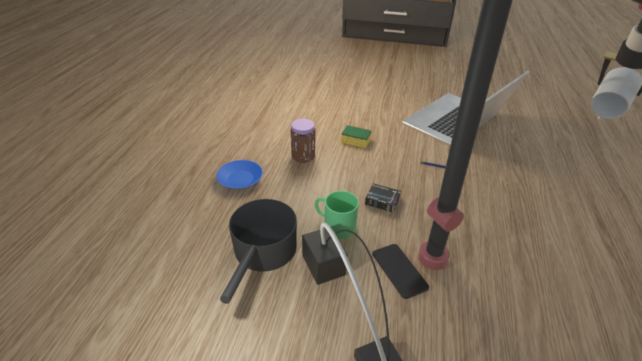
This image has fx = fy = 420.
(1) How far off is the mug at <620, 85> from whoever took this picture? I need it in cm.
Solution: 102cm.
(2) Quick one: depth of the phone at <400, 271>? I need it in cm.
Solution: 104cm.
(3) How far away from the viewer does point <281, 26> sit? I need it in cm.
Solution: 241cm.
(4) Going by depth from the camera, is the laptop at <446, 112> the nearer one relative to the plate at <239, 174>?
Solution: No.
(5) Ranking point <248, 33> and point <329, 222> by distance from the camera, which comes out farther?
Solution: Point <248, 33>.
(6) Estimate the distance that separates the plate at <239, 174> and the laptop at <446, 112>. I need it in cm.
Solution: 86cm.
